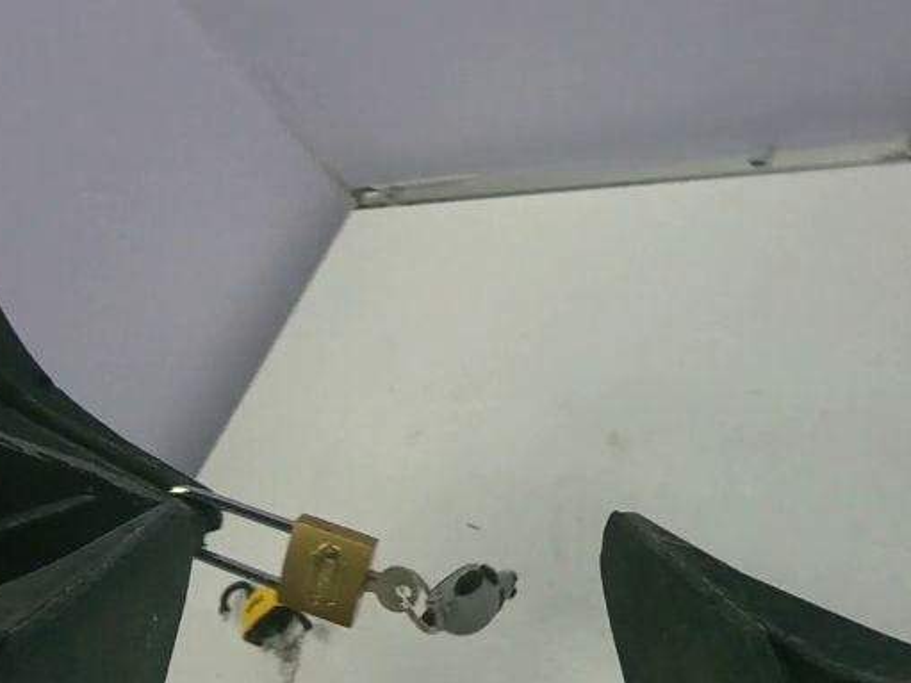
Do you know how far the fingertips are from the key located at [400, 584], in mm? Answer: 95 millimetres
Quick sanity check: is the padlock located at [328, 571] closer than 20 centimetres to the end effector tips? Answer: yes
